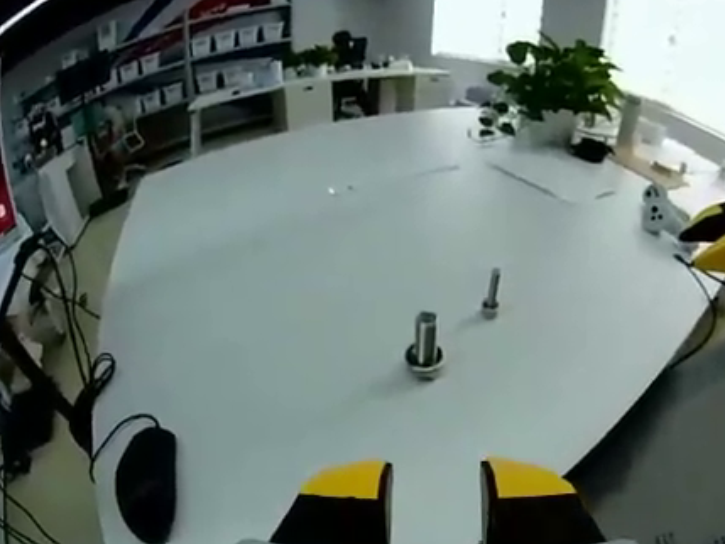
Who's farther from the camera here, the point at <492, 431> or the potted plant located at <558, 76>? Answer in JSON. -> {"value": "potted plant located at <558, 76>"}
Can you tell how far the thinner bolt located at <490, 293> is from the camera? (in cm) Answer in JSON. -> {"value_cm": 37}
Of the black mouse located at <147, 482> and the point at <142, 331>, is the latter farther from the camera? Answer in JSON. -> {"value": true}
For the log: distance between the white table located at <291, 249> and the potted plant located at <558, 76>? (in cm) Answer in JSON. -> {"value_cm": 87}
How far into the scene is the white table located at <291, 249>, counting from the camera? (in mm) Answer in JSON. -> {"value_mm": 526}
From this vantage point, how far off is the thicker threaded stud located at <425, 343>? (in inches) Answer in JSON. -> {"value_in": 12}
